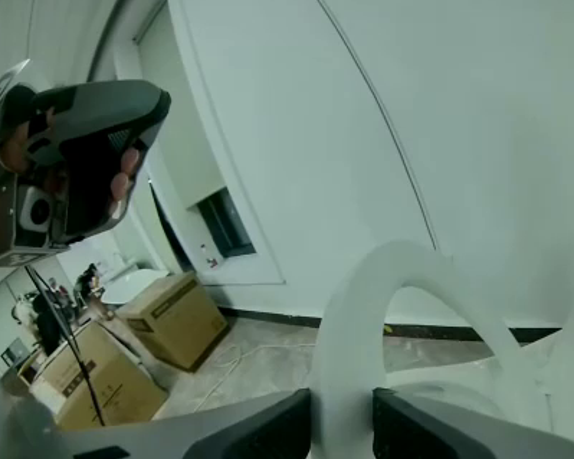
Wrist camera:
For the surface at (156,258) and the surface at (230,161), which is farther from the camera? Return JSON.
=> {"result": "surface at (156,258)"}
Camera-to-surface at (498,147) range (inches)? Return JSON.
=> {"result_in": 18.5}
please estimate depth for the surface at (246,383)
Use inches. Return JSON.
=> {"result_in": 41.5}
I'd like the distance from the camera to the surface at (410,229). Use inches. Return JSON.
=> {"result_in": 29.2}
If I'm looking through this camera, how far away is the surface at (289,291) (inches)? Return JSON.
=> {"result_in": 50.8}
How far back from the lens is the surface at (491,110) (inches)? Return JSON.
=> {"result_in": 17.8}
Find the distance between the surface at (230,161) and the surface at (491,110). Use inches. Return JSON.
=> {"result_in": 44.0}
